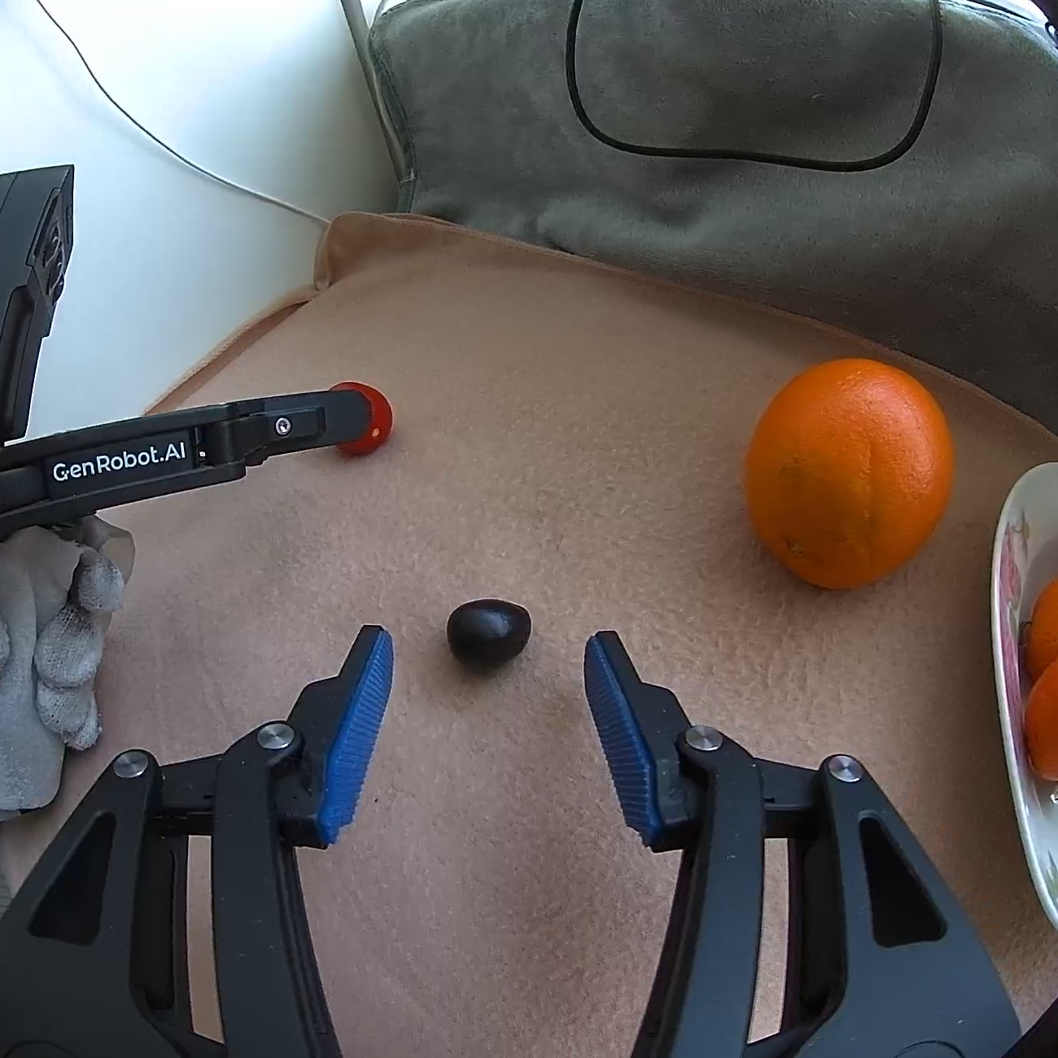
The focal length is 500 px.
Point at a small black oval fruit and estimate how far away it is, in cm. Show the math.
Position in the image: (487, 630)
Edges: (447, 633), (530, 633)
Apparent size = 530 - 447 = 83 px
Actual size ≈ 2.3 cm
Depth = focal length * actual size / apparent size = 500 * 2.3 / 83 = 13.9 cm
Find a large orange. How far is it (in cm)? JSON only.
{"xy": [848, 479], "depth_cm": 9.8}
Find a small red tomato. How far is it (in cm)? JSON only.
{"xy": [387, 420], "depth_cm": 20.8}
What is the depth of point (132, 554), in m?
0.154
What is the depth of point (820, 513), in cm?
10.4
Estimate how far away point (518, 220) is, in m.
0.284
